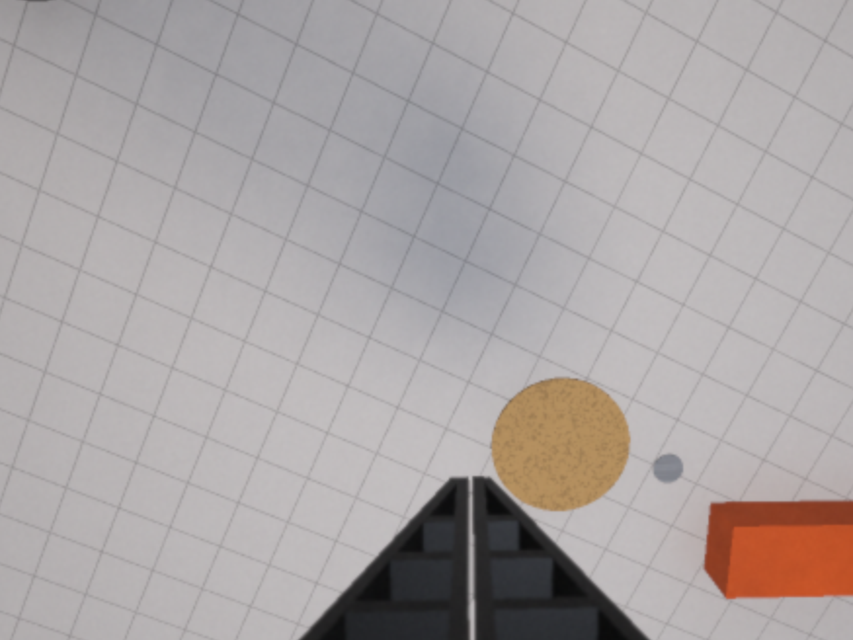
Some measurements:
<question>Is the gripper going to be short of the block at x=803, y=549 even after moving 59 centimetres in the direction it points?</question>
<answer>No</answer>
<question>State the up/down offset of the block at x=803, y=549 from the gripper's pointing line in the gripper's frame. Use centimeters.</question>
<answer>14.5 centimetres down.</answer>
<question>In the robot's wrist image, does the tool tip move up or down to aim at the point at x=508, y=215?</question>
<answer>Up in the wrist-cam view.</answer>
<question>Gripper fingertips — closer to the point at x=305, y=598 or the coaster at x=561, y=443?</question>
<answer>The closer one is the coaster at x=561, y=443.</answer>
<question>Tell me how the hand must move, in its own frame, to be at the point at x=123, y=607. Use centimeters.</question>
<answer>Move 23.4 centimetres to the left, 19.5 centimetres down and 26.0 centimetres forward.</answer>
<question>How much reach is still needed along the approach axis to get level with the coin at x=668, y=469? Use centimeters.</question>
<answer>Around 26.9 centimetres to go.</answer>
